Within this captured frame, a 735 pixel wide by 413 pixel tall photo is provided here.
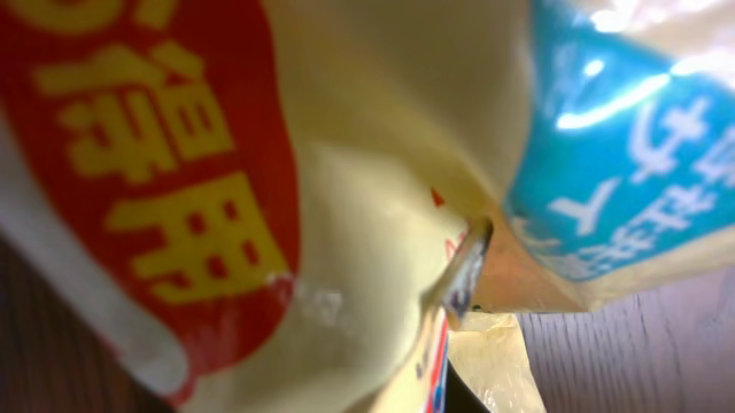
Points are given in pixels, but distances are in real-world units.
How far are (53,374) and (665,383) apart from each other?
12.11 inches

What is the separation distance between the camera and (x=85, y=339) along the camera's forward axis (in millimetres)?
158

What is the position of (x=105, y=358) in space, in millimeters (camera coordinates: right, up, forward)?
(-111, -66, 158)

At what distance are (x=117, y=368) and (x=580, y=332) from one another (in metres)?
0.229

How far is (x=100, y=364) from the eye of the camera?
158 millimetres

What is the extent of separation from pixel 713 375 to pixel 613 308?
0.251 ft

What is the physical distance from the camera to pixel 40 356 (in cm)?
15.4

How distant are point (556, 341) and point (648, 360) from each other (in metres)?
0.060

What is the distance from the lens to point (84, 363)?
15.7 cm

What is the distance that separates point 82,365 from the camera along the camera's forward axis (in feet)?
0.514

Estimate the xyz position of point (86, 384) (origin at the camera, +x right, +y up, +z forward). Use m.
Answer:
(-0.117, -0.076, 0.156)

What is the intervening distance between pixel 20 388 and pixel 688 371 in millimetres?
334

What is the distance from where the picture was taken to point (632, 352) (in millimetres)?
208

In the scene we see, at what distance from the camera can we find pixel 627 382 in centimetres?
20.5

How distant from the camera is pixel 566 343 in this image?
0.200 meters

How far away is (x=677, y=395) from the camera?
0.210m

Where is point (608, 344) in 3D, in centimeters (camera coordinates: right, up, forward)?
(13.5, -7.8, 20.5)
